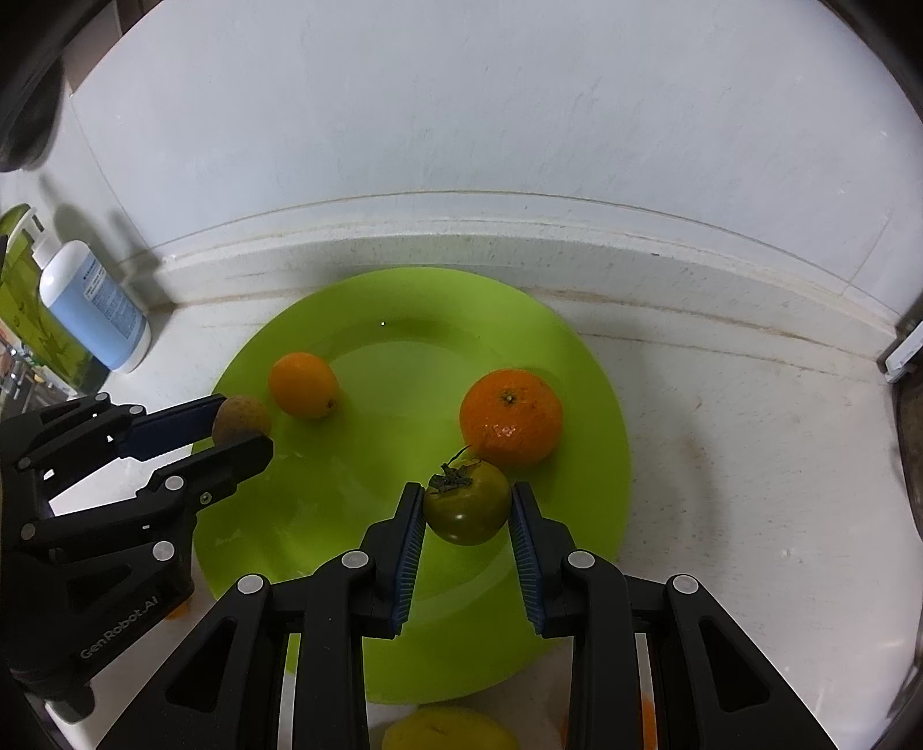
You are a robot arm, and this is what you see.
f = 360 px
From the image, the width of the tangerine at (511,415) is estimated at 4.1 centimeters.
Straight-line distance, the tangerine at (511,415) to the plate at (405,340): 8.6 centimeters.
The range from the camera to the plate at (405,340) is 19.1 centimeters.
